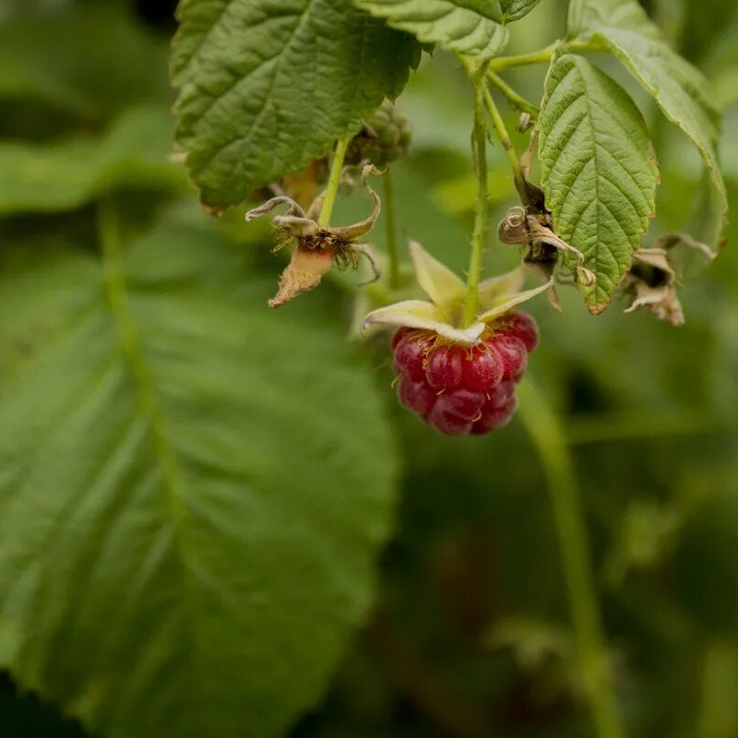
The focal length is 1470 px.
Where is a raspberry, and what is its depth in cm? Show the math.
Position in the image: (463, 375)
Edge pixels: (397, 392), (536, 344)
Span in the image = sqrt((536 - 397)^2 + (392 - 344)^2) = 147 px
Actual span: about 1.6 cm
Distance from the camera = focal length * actual span / span in the image = 1470 * 1.6 / 147 = 16.0 cm
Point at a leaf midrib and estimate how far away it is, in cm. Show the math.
Position in the image: (145, 399)
Edge pixels: (101, 200), (197, 672)
Span in the image = sqrt((197 - 101)^2 + (672 - 200)^2) = 482 px
Actual span: about 7.2 cm
Distance from the camera = focal length * actual span / span in the image = 1470 * 7.2 / 482 = 22.0 cm
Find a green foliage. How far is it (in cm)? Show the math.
Position in the image: (596, 171)
Edge pixels: (578, 57), (605, 305)
Span in the image = sqrt((605 - 578)^2 + (305 - 57)^2) = 249 px
Actual span: about 2.5 cm
Distance from the camera = focal length * actual span / span in the image = 1470 * 2.5 / 249 = 14.8 cm
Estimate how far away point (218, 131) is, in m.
0.150
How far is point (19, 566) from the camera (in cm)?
20.2
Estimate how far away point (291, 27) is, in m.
0.150
